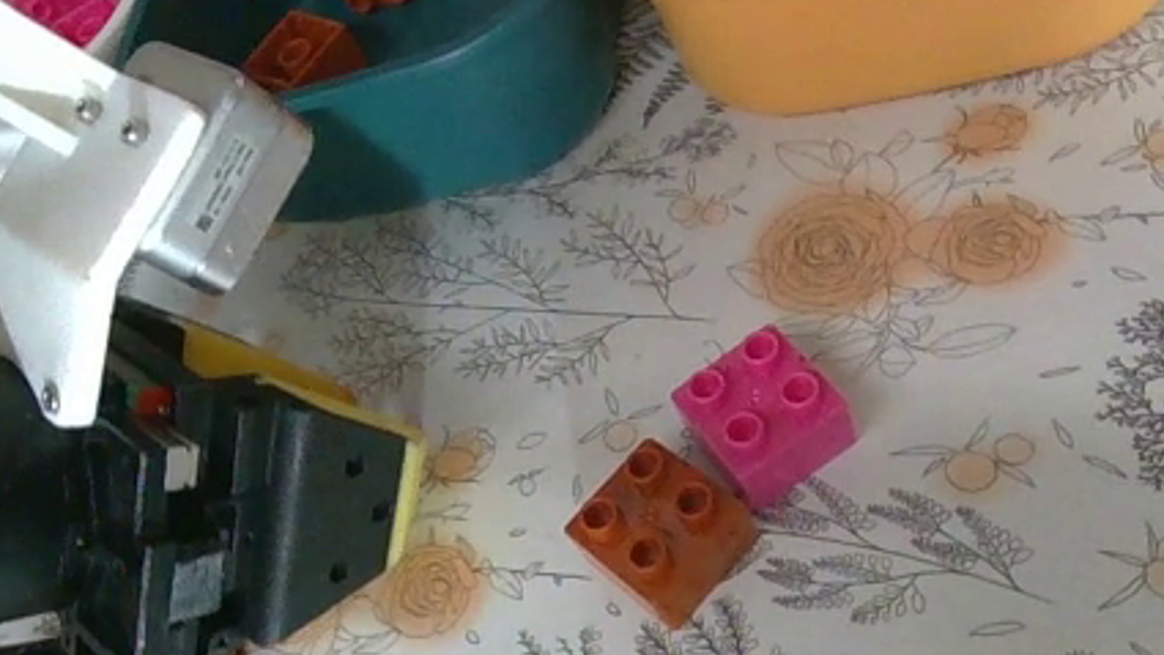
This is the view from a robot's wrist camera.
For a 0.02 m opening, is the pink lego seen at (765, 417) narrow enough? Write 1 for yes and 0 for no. 0
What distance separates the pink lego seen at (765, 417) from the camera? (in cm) Somewhere near 25.4 cm.
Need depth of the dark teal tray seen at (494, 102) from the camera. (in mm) 311 mm.
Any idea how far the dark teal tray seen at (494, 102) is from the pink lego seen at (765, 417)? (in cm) Best guess: 12.8 cm.
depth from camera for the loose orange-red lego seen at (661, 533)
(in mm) I'd estimate 248 mm.
